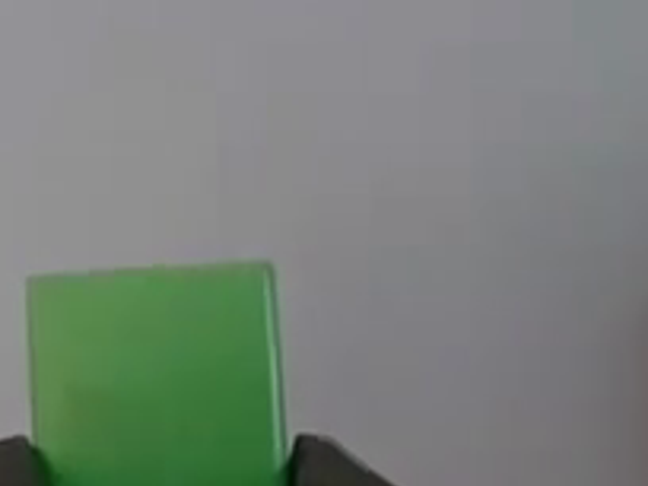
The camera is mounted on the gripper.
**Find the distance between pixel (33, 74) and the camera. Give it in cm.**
22.0 centimetres

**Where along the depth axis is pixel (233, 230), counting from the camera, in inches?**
8.6 inches

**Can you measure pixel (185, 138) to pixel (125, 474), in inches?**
5.2 inches

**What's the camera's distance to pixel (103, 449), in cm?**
9.4 centimetres

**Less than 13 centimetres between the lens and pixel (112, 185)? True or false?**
false

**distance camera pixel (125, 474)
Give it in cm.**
9.4 centimetres

